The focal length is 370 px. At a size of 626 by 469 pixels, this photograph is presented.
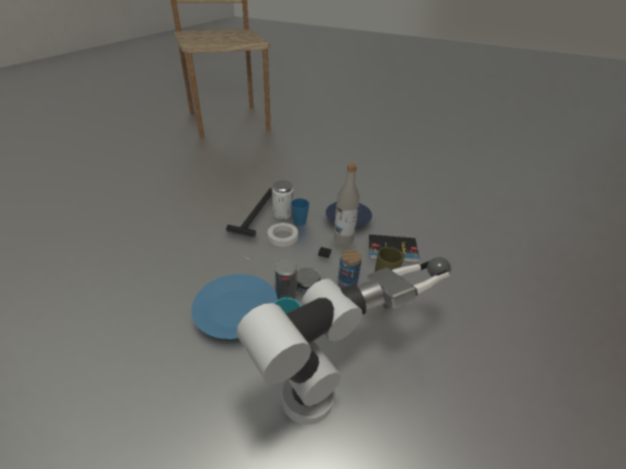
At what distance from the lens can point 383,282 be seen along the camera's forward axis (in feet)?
2.84

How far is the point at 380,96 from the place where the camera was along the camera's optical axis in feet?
8.96

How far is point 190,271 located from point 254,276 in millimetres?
222

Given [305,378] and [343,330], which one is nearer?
[305,378]

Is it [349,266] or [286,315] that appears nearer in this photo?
[286,315]

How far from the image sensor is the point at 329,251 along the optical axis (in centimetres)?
128.4

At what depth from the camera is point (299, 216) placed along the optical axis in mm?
1390

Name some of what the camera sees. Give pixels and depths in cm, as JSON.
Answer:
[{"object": "jar", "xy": [349, 268], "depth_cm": 110.4}, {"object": "can", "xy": [307, 278], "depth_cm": 114.9}, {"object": "plate", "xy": [229, 303], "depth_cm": 110.0}]

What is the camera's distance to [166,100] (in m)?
2.49

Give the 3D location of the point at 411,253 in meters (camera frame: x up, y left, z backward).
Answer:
(-0.067, -0.343, -1.287)

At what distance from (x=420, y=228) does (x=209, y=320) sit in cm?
86.0

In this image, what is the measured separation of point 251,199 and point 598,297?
1.28m

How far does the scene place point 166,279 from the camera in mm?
1172

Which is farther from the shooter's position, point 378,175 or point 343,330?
point 378,175

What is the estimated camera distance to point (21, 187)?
1570mm

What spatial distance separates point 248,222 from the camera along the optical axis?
1.40m

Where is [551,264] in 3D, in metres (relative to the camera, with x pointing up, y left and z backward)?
(-0.105, -0.841, -1.300)

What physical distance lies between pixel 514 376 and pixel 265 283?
0.72 m
